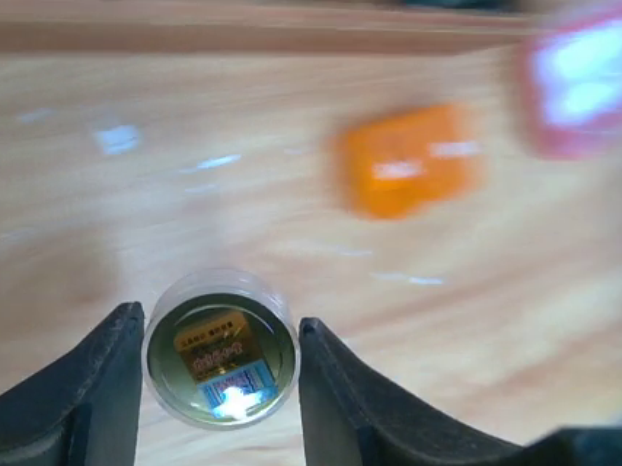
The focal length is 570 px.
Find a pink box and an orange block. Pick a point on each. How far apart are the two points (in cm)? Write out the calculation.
Pink box: pixel (600, 73), depth ≈ 32.7 cm
Orange block: pixel (407, 158), depth ≈ 23.9 cm
Difference in the image plane ≈ 15.5 cm
Depth difference = 32.7 - 23.9 = 8.8 cm
Straight-line distance = √(difference in the image plane² + depth difference²) = √(15.5² + 8.8²) = 17.8 cm
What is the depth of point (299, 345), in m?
0.142
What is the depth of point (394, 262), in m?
0.273
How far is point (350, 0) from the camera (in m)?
0.196
